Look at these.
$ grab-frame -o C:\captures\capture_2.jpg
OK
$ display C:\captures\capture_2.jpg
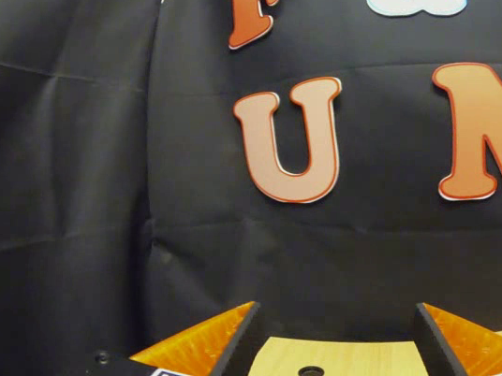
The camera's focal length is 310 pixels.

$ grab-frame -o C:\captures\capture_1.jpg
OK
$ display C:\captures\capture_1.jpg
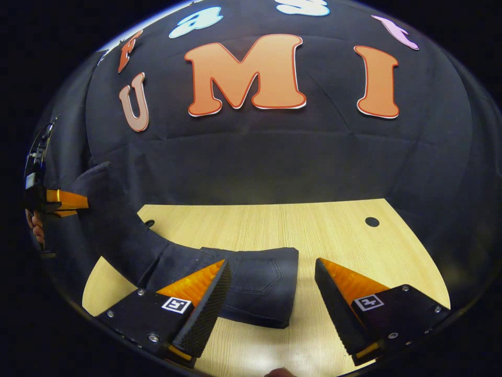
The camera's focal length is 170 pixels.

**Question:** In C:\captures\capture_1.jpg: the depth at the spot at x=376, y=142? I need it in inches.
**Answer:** Maybe 16.5 inches.

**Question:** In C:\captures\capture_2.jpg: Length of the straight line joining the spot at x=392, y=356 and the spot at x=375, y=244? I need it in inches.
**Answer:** That's roughly 11.9 inches.

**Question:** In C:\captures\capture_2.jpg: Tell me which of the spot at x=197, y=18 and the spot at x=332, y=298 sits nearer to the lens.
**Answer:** Pretty sure it's the spot at x=332, y=298.

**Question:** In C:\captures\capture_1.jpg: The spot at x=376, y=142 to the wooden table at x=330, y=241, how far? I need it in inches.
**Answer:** That's roughly 15.5 inches.

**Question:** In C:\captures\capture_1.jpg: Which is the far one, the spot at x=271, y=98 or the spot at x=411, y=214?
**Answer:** The spot at x=411, y=214, it's more distant.

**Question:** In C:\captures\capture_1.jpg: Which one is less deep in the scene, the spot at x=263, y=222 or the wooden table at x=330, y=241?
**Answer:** the wooden table at x=330, y=241

